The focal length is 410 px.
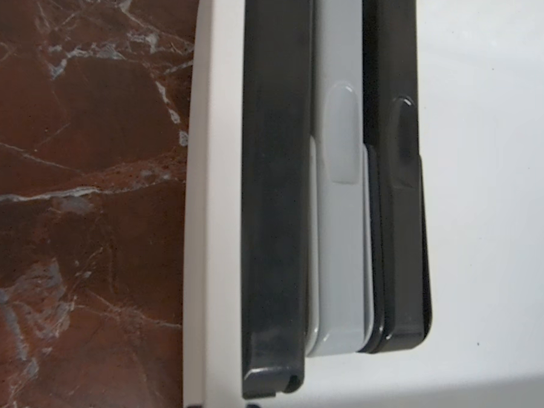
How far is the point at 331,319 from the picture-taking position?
0.493ft

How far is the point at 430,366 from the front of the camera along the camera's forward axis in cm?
20.4

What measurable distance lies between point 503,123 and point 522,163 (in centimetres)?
2.4

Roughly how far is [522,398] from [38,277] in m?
0.237

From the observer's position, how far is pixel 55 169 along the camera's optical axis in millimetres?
144

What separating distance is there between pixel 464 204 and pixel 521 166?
4.8 centimetres

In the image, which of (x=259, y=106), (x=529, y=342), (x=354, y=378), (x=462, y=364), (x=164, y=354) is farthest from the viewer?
(x=529, y=342)

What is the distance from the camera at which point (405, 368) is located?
0.199 meters

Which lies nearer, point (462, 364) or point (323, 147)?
point (323, 147)

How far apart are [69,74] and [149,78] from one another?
31mm

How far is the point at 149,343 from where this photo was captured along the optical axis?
0.510 ft

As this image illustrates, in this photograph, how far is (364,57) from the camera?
0.166m

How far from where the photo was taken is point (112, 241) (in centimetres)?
15.1

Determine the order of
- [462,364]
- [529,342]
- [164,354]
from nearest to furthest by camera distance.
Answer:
[164,354]
[462,364]
[529,342]

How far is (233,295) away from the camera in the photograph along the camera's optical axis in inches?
3.44

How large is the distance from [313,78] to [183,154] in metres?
0.059

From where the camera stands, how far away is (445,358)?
208mm

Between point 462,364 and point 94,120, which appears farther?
point 462,364

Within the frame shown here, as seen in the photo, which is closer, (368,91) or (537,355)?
(368,91)

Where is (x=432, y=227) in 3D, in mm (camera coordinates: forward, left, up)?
(209, -76, -11)

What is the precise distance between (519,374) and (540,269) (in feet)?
0.177

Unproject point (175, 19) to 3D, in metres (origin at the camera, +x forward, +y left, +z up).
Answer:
(0.169, 0.042, 0.074)

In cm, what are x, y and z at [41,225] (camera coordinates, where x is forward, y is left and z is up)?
(14.1, 8.6, -0.7)
